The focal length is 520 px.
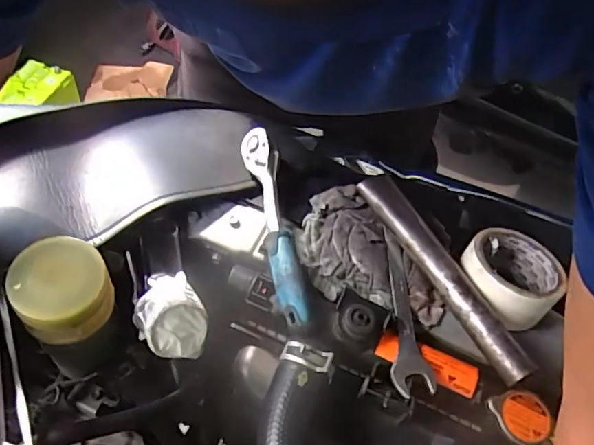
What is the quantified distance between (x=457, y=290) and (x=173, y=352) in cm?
26.6

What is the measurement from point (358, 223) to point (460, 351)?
0.532 feet

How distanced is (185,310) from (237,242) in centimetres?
10.4

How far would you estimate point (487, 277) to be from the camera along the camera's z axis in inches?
19.20

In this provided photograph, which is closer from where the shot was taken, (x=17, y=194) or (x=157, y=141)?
(x=17, y=194)

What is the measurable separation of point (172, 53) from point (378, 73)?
198.4 cm

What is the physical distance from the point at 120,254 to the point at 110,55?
5.960 feet

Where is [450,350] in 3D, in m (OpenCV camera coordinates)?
(0.141, 0.118, 0.485)

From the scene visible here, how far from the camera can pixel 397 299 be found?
0.502 metres

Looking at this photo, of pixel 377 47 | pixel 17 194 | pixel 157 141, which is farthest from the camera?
pixel 157 141

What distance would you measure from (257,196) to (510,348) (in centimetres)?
28.6

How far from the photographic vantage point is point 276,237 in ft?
1.636

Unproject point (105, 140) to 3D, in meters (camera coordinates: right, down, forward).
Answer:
(-0.213, -0.091, 0.570)

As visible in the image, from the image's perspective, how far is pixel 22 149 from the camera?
20.37 inches

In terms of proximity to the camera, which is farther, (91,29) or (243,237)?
(91,29)

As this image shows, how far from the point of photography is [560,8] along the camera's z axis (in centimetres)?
21.8

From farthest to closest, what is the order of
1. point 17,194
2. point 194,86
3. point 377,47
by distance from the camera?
point 194,86
point 17,194
point 377,47

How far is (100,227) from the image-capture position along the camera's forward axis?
0.501 meters

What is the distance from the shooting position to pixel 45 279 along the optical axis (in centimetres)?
40.2

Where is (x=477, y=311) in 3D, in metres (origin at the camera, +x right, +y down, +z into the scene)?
(0.163, 0.081, 0.477)

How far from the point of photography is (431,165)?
2.658 ft

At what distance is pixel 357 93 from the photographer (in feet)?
1.140
